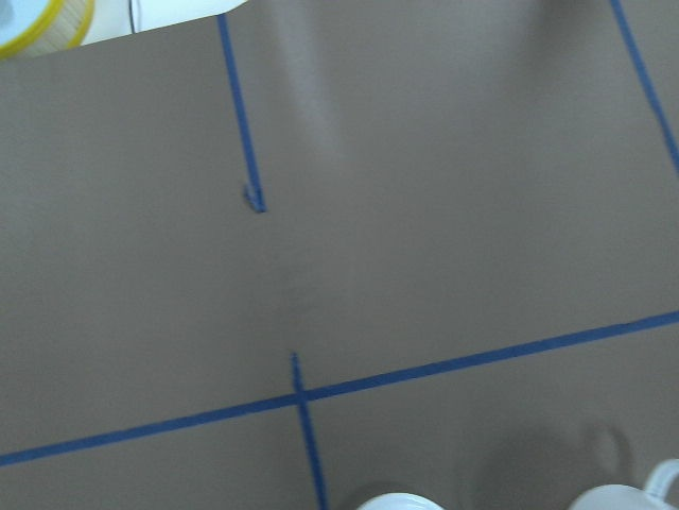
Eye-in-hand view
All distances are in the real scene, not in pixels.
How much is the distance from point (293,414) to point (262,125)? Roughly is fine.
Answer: 11 in
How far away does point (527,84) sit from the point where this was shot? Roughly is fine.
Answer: 19 in
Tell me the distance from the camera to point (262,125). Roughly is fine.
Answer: 19 in
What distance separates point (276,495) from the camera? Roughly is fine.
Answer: 17 in
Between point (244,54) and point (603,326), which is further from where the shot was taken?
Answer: Point (244,54)
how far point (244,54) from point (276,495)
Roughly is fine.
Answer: 17 in
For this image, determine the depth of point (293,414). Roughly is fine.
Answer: 17 in
